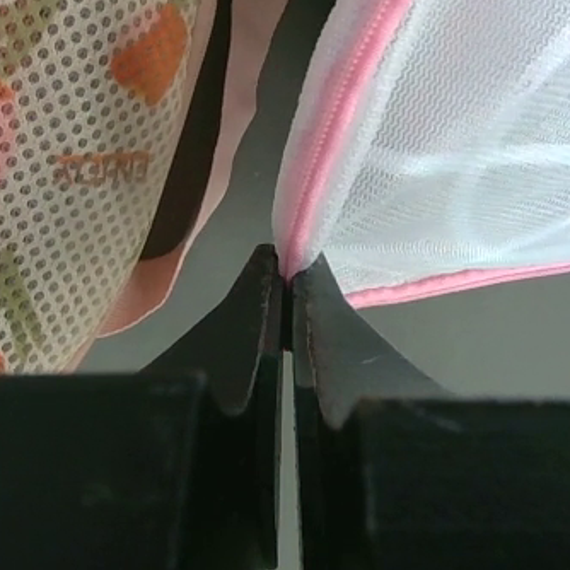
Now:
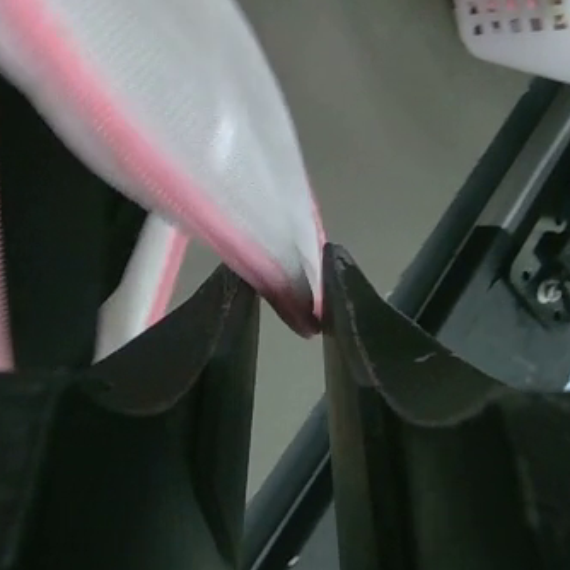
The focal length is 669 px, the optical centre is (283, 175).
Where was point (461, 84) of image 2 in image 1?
out of view
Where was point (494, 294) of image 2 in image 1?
out of view
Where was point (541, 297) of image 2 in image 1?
out of view
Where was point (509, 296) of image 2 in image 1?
out of view
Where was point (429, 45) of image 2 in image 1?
out of view
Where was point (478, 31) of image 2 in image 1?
out of view
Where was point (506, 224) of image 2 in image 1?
out of view
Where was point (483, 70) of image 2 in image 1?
out of view
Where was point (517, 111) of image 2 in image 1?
out of view
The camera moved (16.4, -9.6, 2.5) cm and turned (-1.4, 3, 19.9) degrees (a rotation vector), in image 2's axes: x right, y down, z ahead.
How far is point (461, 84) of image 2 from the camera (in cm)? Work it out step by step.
Same point in image 1: out of view, so can't triangulate
Depth: about 35.4 cm
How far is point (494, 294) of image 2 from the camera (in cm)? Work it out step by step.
Same point in image 1: out of view, so can't triangulate
Depth: about 37.5 cm
